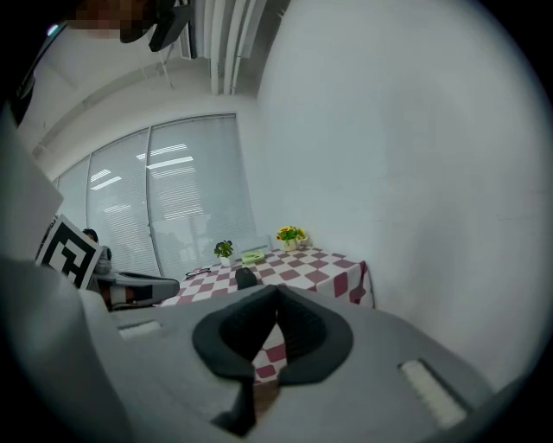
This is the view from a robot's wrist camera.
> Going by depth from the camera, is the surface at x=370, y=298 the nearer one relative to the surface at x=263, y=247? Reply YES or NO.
YES
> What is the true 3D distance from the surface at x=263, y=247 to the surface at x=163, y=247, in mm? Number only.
1030
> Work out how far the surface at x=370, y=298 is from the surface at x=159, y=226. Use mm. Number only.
1688
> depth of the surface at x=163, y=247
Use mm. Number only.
1046
